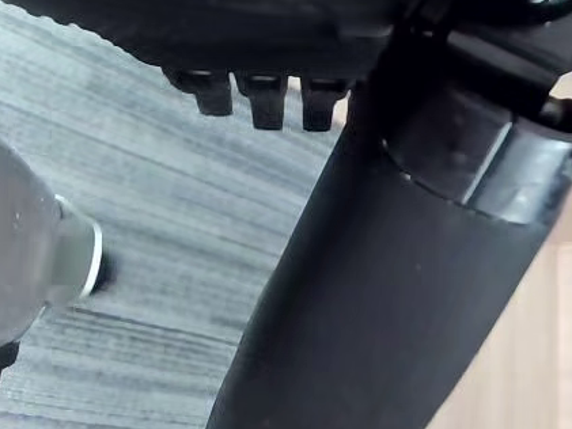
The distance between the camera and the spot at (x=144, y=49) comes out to 7.3 cm.
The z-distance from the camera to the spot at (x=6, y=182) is 12.7 cm.
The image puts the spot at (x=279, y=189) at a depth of 58.2 cm.
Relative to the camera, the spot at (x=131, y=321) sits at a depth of 48.0 cm.
